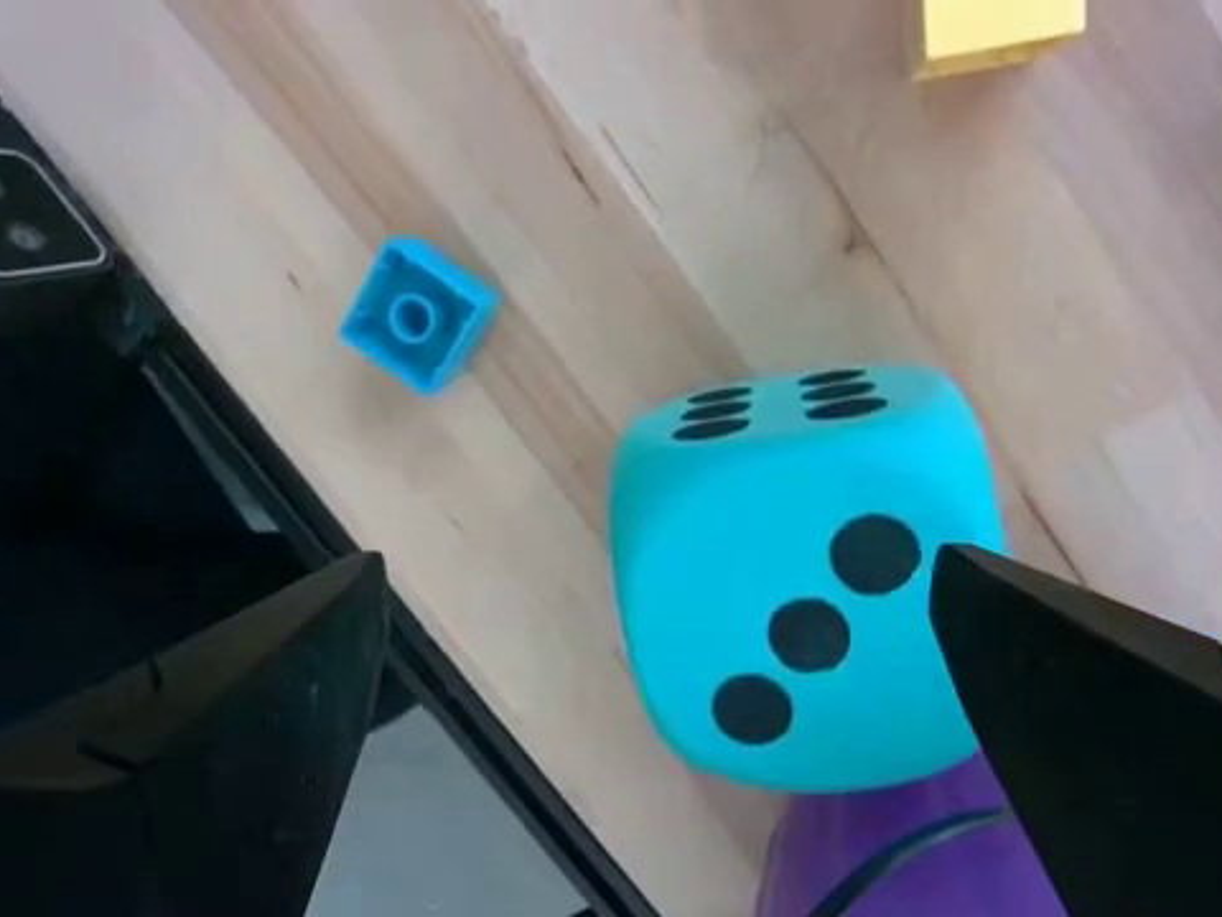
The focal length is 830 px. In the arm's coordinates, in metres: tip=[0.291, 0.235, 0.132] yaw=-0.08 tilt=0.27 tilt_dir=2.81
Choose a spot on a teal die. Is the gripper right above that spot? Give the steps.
Teal die: pixel (800, 482)
Going straight down, the gripper lands at: (732, 465)
Gap right in the image ≈ 0.013 m
Gap up in the image ≈ -0.002 m
Image right, in the arm's axes = (cos(yaw), sin(yaw)) = (cos(-0.08), sin(-0.08)) = (0.997, -0.080)
Image up, in the arm's axes = (-sin(yaw), cos(yaw)) = (0.080, 0.997)
Move = gap right × image right + gap up × image up = 0.013 × (0.997, -0.080) + (-0.002) × (0.080, 0.997) = (0.013, -0.003) m
New position = tip + move = (0.291, 0.235) + (0.013, -0.003) = (0.304, 0.232) m
Distance to move = √(0.013² + (-0.003)²) = 0.013 m
Lined up (within 0.02 m)? 0.013 < 0.02, so yes
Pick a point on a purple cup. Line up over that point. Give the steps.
Purple cup: pixel (966, 869)
Going straight down, the gripper lands at: (732, 465)
Gap right in the image ≈ 0.050 m
Gap up in the image ≈ -0.071 m
Image right, in the arm's axes = (cos(yaw), sin(yaw)) = (cos(-0.08), sin(-0.08)) = (0.997, -0.080)
Image up, in the arm's axes = (-sin(yaw), cos(yaw)) = (0.080, 0.997)
Move = gap right × image right + gap up × image up = 0.050 × (0.997, -0.080) + (-0.071) × (0.080, 0.997) = (0.044, -0.075) m
New position = tip + move = (0.291, 0.235) + (0.044, -0.075) = (0.335, 0.160) m
Distance to move = √(0.044² + (-0.075)²) = 0.087 m
Lined up before moving (within 0.02 m)? 0.087 ≥ 0.02, so no
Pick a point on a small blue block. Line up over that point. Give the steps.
Small blue block: pixel (416, 322)
Going straight down, the gripper lands at: (732, 465)
Gap right in the image ≈ -0.097 m
Gap up in the image ≈ 0.017 m
Image right, in the arm's axes = (cos(yaw), sin(yaw)) = (cos(-0.08), sin(-0.08)) = (0.997, -0.080)
Image up, in the arm's axes = (-sin(yaw), cos(yaw)) = (0.080, 0.997)
Move = gap right × image right + gap up × image up = -0.097 × (0.997, -0.080) + 0.017 × (0.080, 0.997) = (-0.095, 0.025) m
New position = tip + move = (0.291, 0.235) + (-0.095, 0.025) = (0.196, 0.260) m
Distance to move = √((-0.095)² + 0.025²) = 0.098 m
Lined up before moving (within 0.02 m)? 0.098 ≥ 0.02, so no
